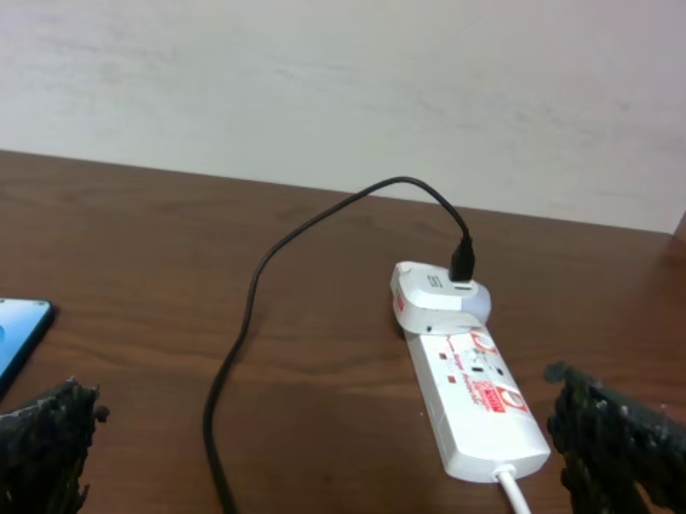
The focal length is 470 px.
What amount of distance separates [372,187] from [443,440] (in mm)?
370

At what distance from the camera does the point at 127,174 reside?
0.553 m

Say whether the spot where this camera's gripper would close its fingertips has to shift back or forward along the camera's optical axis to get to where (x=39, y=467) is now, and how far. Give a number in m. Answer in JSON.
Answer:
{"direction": "back", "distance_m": 0.021}

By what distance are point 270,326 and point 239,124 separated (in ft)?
0.977

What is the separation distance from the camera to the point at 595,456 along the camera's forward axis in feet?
0.283

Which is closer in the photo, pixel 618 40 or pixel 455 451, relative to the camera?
pixel 455 451

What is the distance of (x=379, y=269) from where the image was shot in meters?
0.453

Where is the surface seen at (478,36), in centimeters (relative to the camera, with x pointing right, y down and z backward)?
(15.0, -24.8, -52.7)

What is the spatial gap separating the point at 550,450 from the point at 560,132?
42.7cm

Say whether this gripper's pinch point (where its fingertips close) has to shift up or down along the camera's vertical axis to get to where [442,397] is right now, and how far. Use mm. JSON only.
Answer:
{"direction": "down", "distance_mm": 52}

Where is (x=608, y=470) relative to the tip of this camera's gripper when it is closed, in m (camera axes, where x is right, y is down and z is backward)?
(0.053, 0.003, 0.010)

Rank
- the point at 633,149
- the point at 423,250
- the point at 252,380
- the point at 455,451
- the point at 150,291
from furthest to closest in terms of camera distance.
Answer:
the point at 633,149
the point at 423,250
the point at 150,291
the point at 252,380
the point at 455,451

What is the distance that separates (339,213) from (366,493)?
13.50 inches

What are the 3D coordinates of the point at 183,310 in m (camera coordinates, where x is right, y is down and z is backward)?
(-0.126, 0.042, -0.359)

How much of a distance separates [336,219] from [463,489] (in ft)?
1.067

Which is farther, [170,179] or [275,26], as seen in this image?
[170,179]

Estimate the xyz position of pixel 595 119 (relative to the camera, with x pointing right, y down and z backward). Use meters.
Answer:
(0.308, -0.170, -0.586)

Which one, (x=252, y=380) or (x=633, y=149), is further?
(x=633, y=149)

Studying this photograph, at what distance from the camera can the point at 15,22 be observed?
47.7 centimetres

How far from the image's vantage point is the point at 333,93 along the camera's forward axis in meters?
0.545

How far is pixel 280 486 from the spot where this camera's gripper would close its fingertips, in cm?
18.2

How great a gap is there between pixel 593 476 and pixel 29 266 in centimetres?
42.8

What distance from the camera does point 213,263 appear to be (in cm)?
41.9

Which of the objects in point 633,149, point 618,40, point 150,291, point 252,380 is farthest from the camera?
point 633,149

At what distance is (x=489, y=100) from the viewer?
1.851 feet

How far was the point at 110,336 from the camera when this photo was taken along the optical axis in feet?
1.060

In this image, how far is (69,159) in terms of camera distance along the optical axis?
0.565 m
